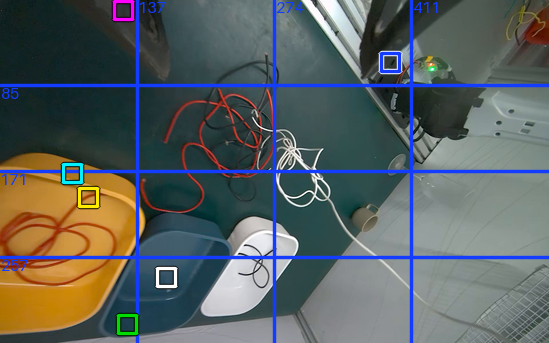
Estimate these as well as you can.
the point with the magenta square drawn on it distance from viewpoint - 6.4 cm
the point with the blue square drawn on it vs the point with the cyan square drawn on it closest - The point with the cyan square drawn on it
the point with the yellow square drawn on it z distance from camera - 28.0 cm
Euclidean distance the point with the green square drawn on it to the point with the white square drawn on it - 9.2 cm
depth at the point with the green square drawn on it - 36.7 cm
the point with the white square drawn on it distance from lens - 41.6 cm
